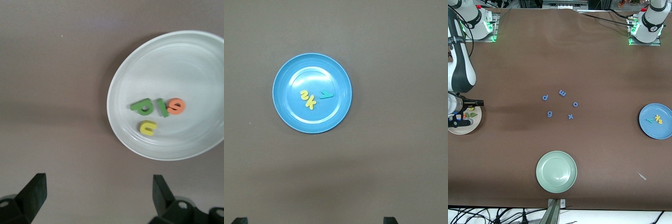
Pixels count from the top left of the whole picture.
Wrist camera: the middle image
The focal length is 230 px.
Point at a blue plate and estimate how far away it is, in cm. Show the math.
Location: (311, 118)
Opposite edges: (311, 52), (311, 133)
Span in the image = 133 - 52 = 81 px
Real span: about 20.1 cm
Distance from the camera = focal length * real span / span in the image = 230 * 20.1 / 81 = 57.1 cm
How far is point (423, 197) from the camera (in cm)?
65.3
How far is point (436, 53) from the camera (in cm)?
59.1
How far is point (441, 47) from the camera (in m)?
0.589
